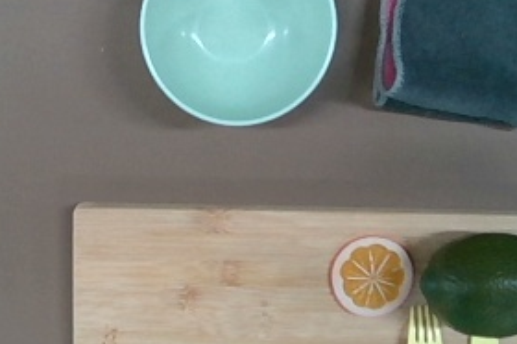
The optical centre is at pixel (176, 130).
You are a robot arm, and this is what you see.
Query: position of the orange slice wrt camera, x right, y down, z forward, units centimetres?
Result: (13.4, 10.1, 49.4)
